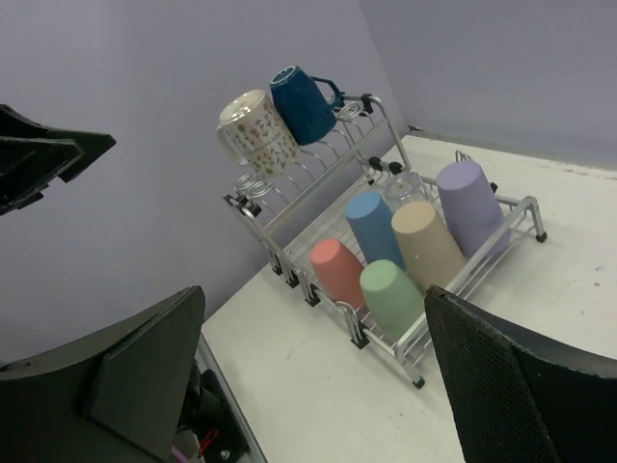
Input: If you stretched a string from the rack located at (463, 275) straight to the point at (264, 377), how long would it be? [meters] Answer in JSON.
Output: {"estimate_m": 0.387}
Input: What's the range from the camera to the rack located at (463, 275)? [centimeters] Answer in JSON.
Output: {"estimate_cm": 49.7}
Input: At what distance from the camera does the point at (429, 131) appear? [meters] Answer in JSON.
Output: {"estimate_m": 0.971}
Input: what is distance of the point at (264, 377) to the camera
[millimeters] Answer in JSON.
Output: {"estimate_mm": 670}
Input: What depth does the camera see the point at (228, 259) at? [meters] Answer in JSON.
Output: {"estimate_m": 0.894}
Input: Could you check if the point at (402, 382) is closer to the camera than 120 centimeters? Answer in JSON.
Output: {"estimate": true}
